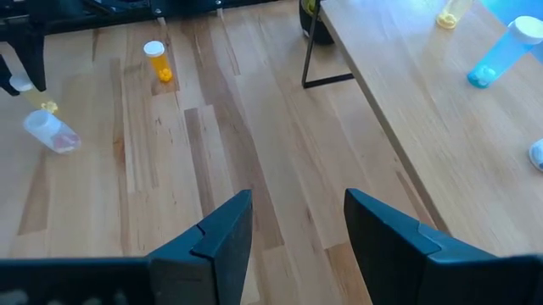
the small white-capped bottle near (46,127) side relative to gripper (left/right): left
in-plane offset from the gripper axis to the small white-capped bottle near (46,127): left: 28.7 cm; down: 3.0 cm
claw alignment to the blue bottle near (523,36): right: 18.4 cm; up: 6.6 cm
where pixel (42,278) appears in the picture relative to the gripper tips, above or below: below
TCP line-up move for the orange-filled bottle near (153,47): left: 18.6 cm; up: 5.9 cm
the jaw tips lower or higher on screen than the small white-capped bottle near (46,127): lower
